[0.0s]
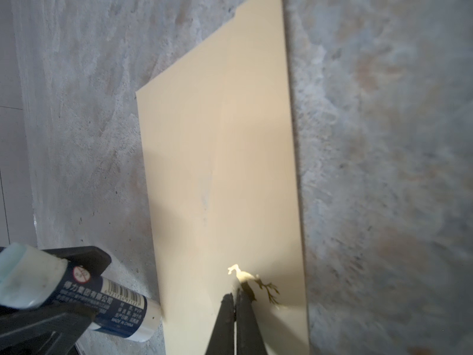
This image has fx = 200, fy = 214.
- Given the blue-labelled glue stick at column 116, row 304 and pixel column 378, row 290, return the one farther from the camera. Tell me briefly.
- Probably the blue-labelled glue stick at column 116, row 304.
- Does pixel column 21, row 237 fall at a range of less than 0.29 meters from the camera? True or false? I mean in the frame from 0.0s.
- false
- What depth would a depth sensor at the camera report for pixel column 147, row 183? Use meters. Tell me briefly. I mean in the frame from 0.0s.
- I'd estimate 0.143 meters.
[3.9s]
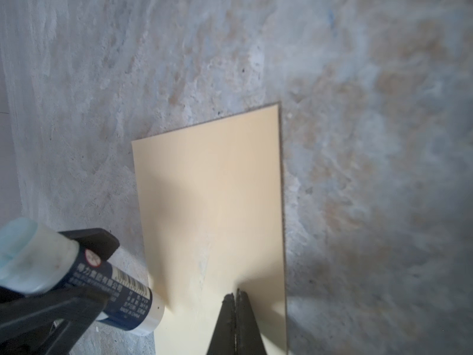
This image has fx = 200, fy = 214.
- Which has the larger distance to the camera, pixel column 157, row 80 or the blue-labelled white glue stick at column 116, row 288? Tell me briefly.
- It would be pixel column 157, row 80.
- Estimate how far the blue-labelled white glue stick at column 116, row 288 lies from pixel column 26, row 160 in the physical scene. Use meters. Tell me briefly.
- They're about 0.434 meters apart.
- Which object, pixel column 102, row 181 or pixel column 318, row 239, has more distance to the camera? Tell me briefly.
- Pixel column 102, row 181 is further away.
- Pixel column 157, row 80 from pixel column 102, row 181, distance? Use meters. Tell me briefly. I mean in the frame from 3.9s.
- Approximately 0.111 meters.
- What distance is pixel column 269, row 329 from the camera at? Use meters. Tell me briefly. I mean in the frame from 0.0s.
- Roughly 0.085 meters from the viewpoint.
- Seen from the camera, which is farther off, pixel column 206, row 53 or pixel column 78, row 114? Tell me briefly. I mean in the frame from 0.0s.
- Pixel column 78, row 114 sits farther back.
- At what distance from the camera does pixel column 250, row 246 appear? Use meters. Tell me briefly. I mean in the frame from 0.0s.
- I'd estimate 0.089 meters.
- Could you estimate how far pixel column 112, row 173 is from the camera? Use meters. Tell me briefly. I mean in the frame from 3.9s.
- Roughly 0.169 meters.
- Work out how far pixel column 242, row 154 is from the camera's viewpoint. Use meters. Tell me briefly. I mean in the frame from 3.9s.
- Maybe 0.089 meters.
